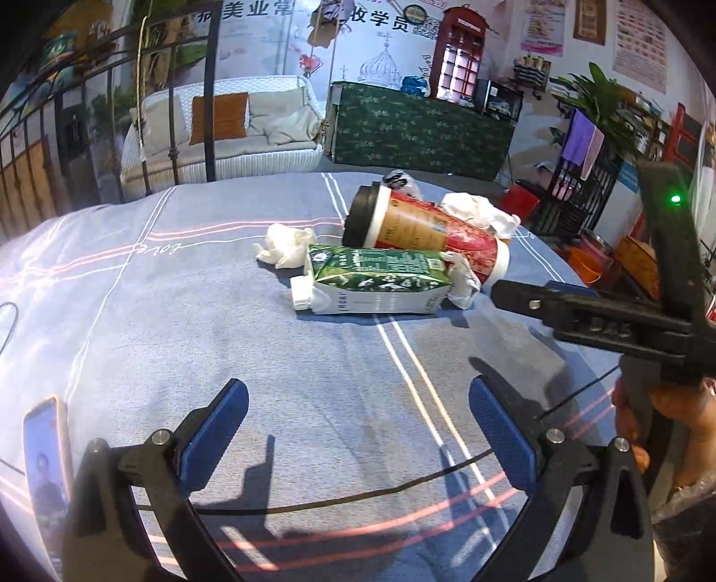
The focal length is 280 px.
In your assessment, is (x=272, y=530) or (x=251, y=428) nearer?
(x=272, y=530)

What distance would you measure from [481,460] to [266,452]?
138mm

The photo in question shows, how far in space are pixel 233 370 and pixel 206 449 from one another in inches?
4.75

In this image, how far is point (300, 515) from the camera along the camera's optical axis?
116 millimetres

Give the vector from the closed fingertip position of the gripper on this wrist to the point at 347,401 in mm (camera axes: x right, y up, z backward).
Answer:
(-9, -33, -49)

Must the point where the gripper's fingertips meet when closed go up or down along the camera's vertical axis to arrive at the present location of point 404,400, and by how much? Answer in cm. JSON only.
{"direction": "down", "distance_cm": 3.5}

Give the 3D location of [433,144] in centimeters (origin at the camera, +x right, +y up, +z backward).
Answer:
(67.5, 144.7, -216.7)

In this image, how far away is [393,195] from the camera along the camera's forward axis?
0.876ft

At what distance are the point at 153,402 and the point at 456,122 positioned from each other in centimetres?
279.3

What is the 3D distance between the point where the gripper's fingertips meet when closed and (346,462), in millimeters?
63

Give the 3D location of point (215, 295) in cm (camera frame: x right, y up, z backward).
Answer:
(-13.5, 0.6, -23.2)

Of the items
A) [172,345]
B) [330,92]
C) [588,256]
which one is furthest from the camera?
[330,92]

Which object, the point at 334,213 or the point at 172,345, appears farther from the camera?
the point at 334,213

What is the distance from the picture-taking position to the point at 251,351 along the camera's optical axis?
0.645ft

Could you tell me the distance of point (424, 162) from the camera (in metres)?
2.270

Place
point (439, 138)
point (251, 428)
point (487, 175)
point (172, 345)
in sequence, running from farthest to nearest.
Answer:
point (487, 175) → point (439, 138) → point (172, 345) → point (251, 428)

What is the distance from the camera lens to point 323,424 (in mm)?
163

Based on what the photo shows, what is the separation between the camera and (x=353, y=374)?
0.644ft

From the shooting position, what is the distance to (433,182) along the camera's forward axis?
209.2cm

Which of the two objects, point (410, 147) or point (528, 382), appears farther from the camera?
point (410, 147)

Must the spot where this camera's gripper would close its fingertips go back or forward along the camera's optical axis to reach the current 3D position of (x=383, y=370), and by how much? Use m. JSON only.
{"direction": "forward", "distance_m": 0.071}

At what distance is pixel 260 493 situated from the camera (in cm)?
12.1

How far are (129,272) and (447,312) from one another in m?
0.357

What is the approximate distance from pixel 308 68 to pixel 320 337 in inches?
74.98

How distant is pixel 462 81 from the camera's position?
2.026 metres

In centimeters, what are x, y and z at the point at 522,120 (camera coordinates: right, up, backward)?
(175.4, 196.0, -209.1)

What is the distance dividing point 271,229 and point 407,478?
0.227 metres
